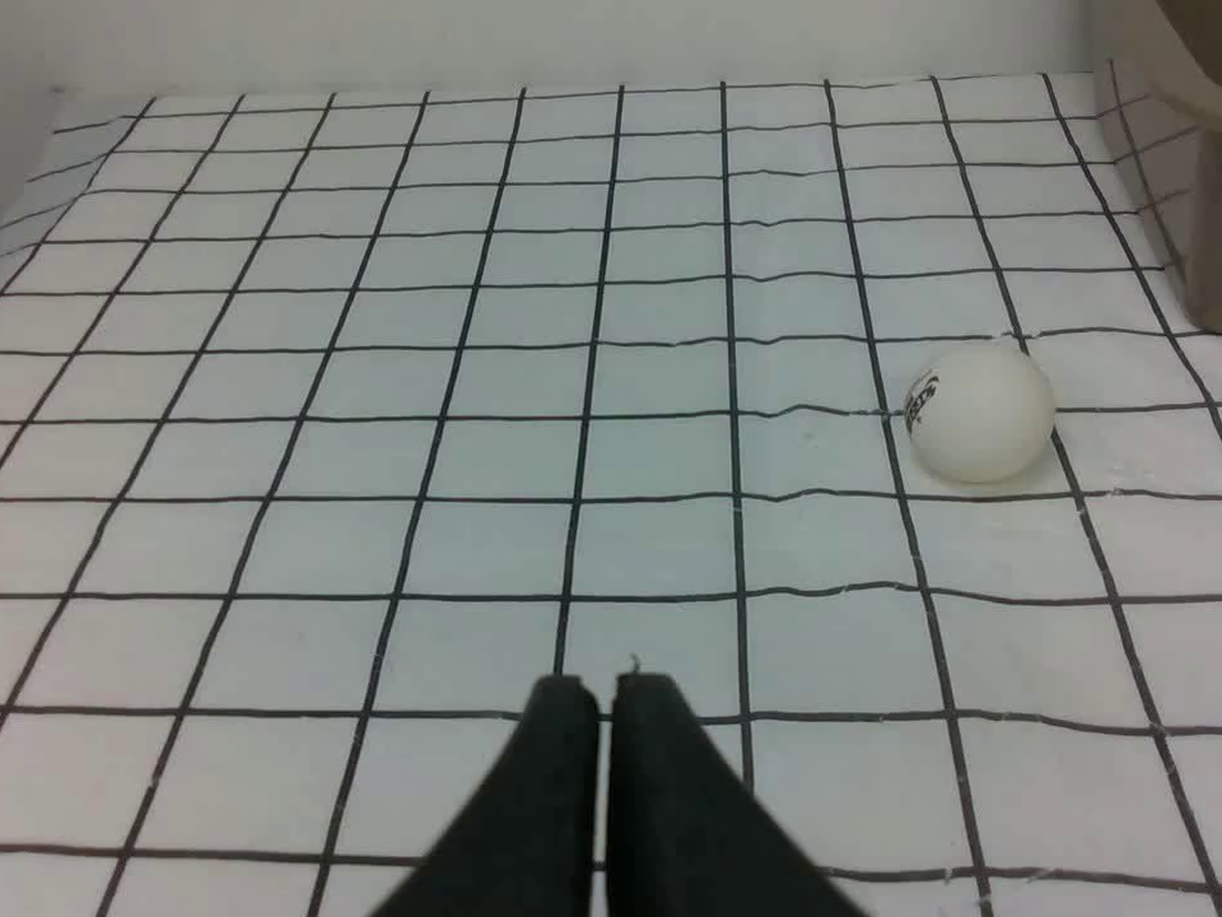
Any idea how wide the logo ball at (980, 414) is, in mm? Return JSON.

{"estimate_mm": 40}

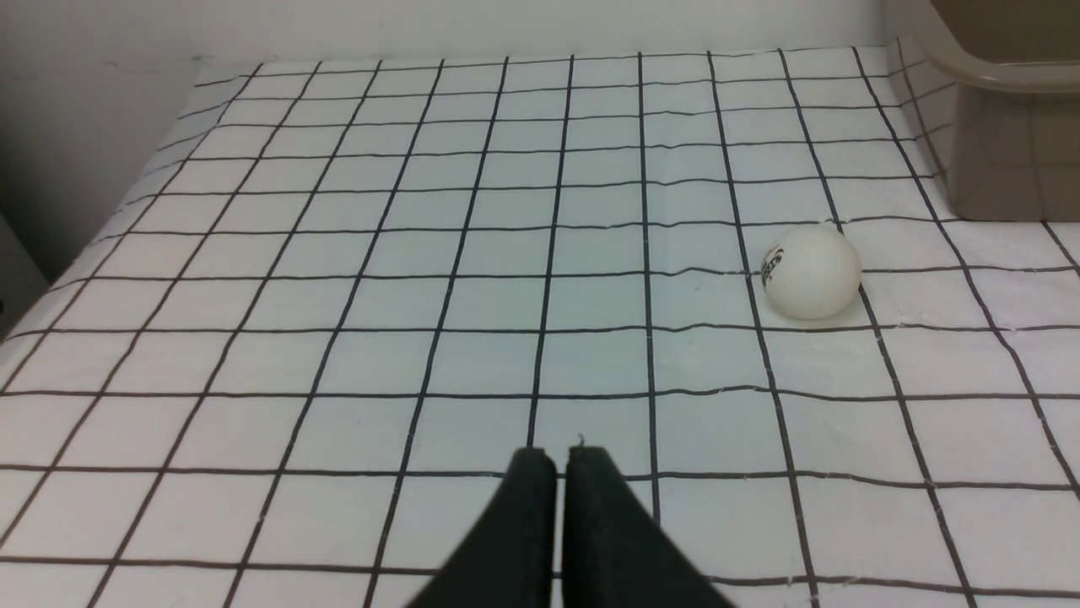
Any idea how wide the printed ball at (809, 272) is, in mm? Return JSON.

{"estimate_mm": 40}

